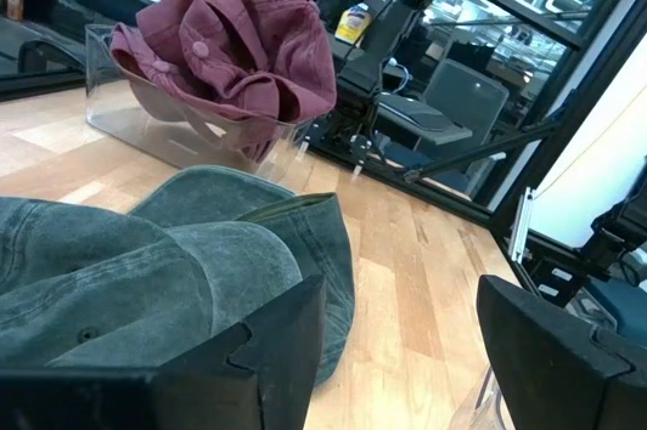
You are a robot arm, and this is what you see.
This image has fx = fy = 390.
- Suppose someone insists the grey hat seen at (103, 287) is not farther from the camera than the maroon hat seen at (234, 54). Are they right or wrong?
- right
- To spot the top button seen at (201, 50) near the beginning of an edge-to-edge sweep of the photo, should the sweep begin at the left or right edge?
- left
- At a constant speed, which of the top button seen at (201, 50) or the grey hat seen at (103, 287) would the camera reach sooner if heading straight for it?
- the grey hat
